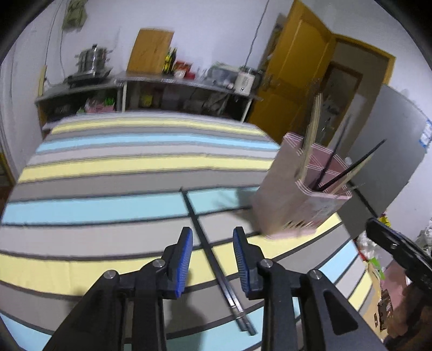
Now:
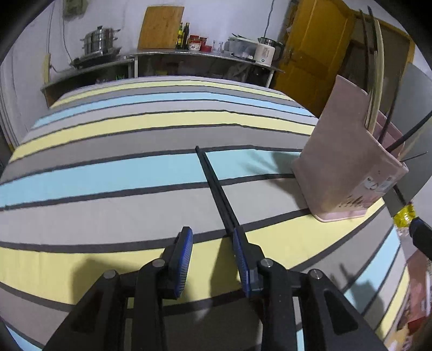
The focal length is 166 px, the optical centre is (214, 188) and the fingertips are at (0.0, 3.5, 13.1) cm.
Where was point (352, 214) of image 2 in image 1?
[300, 233]
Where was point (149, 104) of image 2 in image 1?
[141, 144]
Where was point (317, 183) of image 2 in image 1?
[268, 211]
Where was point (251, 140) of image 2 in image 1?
[221, 181]
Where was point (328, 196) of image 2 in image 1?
[274, 221]
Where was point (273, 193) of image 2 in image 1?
[234, 221]
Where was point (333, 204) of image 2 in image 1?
[278, 227]
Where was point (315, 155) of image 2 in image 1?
[267, 191]
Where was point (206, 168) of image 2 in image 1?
[188, 203]
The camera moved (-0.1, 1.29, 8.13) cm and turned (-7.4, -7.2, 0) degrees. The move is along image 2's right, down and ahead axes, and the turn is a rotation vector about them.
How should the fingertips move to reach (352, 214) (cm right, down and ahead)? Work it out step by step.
Match in image 1: (300, 233)
Lens distortion: too large to triangulate
Depth ≈ 16.3 cm
Right of the camera ≈ 18.6 cm
Down from the camera ≈ 3.5 cm
From the fingertips = (right, down, depth) - fingertips = (18.6, 3.5, 16.3) - (0.0, 3.5, 13.1) = (18.6, 0.0, 3.2) cm
If I closed now, would that point be between the fingertips? no
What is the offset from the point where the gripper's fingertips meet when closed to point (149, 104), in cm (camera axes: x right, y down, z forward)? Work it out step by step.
Match in image 1: (141, 144)
Lens distortion: too large to triangulate
Depth ≈ 25.1 cm
Right of the camera ≈ -11.5 cm
Down from the camera ≈ -15.1 cm
From the fingertips = (right, down, depth) - fingertips = (-11.5, -15.1, 25.1) - (0.0, 3.5, 13.1) = (-11.5, -18.6, 12.0) cm
If I closed now, would that point be between the fingertips? no
